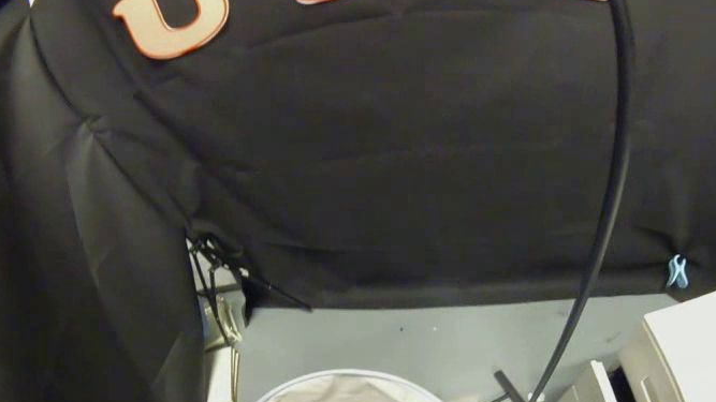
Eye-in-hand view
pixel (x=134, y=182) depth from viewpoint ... 920 mm
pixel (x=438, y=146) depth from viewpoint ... 794 mm
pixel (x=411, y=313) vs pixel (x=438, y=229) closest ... Pixel (x=438, y=229)
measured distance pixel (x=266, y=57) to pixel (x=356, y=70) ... 200 mm
